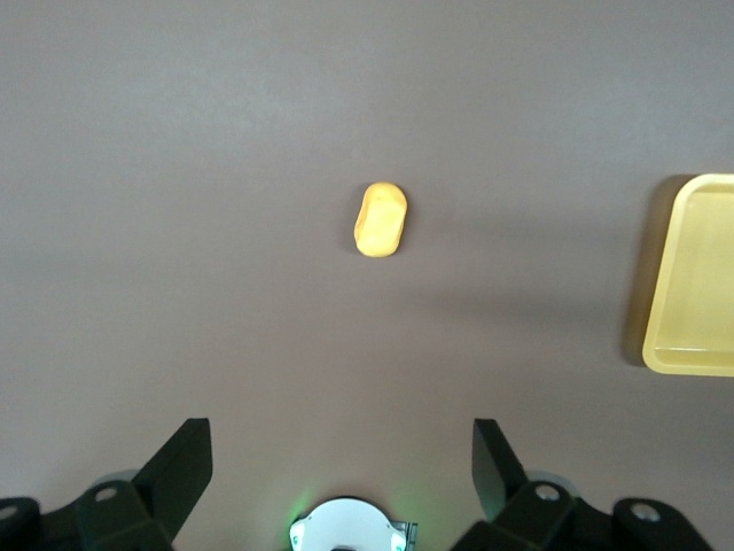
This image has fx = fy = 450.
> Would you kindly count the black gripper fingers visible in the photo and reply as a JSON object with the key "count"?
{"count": 2}
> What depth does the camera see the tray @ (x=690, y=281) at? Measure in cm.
57.8 cm
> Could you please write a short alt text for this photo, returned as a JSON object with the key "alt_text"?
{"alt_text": "View from above of a small yellow oblong object on a plain grey surface, with a yellow tray at the right edge and black gripper fingers at the bottom."}
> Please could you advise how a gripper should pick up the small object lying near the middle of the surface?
Grip gently across its narrower sides.
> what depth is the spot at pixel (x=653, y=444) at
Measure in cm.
64.9 cm
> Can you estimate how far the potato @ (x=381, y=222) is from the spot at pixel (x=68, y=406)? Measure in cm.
58.6 cm
